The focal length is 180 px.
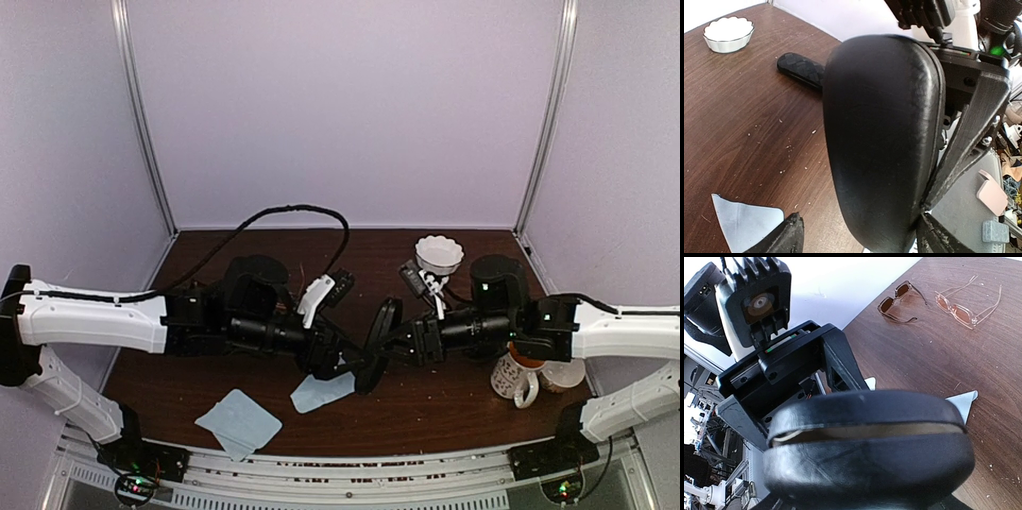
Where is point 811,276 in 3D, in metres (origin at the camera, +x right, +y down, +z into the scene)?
(-0.162, -0.391, 0.566)

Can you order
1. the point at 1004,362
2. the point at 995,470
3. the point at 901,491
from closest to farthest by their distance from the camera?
the point at 901,491
the point at 995,470
the point at 1004,362

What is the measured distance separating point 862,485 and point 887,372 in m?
0.38

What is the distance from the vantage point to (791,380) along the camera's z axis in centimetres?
15.4

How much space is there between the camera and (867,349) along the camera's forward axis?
498mm

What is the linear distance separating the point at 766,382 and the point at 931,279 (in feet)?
1.90

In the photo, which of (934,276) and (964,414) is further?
(934,276)

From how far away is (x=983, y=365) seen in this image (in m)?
0.26

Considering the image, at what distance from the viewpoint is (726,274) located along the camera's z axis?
5.1 cm

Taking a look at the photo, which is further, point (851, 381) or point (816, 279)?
point (816, 279)

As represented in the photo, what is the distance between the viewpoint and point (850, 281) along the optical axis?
2.054ft

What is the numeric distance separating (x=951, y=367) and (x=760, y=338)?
31.9 cm

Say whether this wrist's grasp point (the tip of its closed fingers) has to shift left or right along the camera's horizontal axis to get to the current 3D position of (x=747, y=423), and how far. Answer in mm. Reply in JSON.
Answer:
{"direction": "left", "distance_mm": 72}

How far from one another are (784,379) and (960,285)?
0.51 meters

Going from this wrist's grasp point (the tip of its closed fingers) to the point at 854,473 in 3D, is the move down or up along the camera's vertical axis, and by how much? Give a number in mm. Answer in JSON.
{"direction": "up", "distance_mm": 32}

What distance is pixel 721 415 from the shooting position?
0.09 meters

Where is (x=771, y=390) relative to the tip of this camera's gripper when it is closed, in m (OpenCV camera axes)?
(-0.074, -0.047, 0.051)

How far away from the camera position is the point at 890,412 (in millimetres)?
43

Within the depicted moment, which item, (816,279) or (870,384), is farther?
(816,279)

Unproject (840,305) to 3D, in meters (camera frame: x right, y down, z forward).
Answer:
(-0.060, -0.306, 0.670)

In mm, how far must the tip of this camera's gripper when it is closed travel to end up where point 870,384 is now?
337

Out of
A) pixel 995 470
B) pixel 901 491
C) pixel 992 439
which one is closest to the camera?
pixel 901 491

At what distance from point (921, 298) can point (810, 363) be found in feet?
1.49

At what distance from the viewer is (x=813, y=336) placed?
0.452 ft

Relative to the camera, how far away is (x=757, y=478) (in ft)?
1.74

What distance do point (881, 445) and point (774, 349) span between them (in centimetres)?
11.7

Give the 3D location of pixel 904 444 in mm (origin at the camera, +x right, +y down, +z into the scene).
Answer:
(12, 15, 42)
